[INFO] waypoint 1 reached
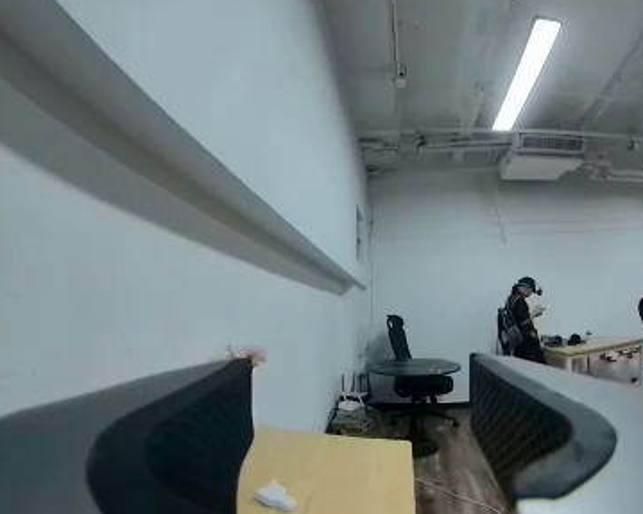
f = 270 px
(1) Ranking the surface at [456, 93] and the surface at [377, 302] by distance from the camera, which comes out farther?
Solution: The surface at [377, 302].
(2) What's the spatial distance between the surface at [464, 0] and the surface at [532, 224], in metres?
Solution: Approx. 2.86 meters.
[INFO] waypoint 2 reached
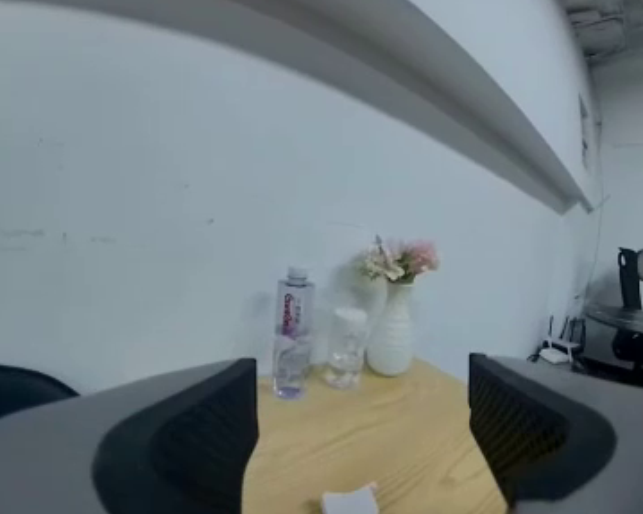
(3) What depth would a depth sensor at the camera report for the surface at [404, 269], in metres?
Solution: Approx. 0.50 meters.
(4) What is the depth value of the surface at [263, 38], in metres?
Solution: Approx. 0.41 meters.
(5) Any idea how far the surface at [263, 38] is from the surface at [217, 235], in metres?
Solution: Approx. 0.37 meters.
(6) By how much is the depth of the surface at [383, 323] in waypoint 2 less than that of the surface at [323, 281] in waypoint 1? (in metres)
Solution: 1.54 meters.
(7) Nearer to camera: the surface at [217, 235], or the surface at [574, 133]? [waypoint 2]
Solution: The surface at [217, 235].
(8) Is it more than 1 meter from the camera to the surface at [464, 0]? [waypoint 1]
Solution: Yep.
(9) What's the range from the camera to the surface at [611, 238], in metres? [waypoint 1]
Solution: Approx. 2.51 meters.
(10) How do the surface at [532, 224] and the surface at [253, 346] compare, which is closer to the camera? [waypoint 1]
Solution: The surface at [253, 346].
